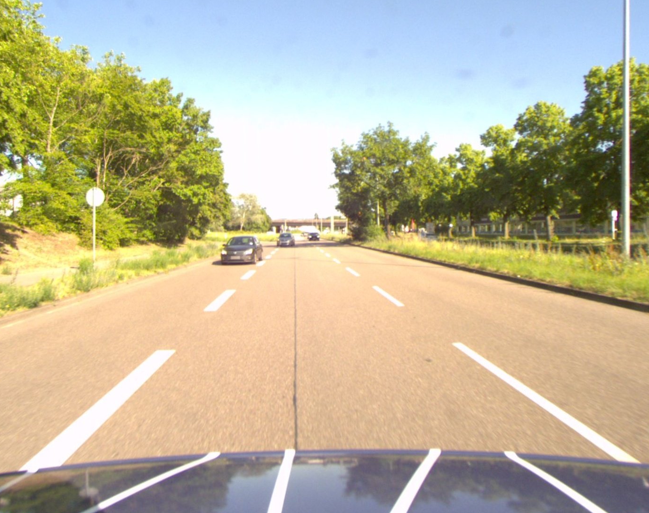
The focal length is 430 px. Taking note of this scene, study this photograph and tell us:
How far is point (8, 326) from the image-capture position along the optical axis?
7.28 metres

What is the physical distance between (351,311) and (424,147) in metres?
31.8

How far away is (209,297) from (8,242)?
40.1 ft

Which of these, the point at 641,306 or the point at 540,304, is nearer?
the point at 641,306

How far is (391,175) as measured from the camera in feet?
121

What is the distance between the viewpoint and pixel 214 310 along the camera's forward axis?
9222mm

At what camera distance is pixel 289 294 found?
37.3ft

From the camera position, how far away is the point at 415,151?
3849 cm

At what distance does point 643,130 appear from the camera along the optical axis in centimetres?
3584

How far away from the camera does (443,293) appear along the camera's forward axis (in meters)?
11.6

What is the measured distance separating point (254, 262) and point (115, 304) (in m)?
11.0

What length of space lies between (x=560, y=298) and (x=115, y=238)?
22.2 m

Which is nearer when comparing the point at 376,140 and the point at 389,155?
the point at 389,155

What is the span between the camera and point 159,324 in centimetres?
791

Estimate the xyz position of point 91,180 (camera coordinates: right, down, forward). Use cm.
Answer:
(-1424, -462, 2474)

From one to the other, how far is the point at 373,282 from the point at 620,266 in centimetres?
649

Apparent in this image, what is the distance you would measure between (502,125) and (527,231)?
19223 millimetres

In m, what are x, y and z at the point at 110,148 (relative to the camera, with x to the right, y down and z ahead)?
(-13.23, -6.59, 24.95)

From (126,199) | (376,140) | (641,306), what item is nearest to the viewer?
(641,306)

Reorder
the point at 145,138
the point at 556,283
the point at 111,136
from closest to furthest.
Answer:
1. the point at 556,283
2. the point at 111,136
3. the point at 145,138

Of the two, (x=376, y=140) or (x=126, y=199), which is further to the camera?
(x=376, y=140)

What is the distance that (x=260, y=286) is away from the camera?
13.2m

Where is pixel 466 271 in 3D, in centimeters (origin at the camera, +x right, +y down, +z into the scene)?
(489, 51, 1568)
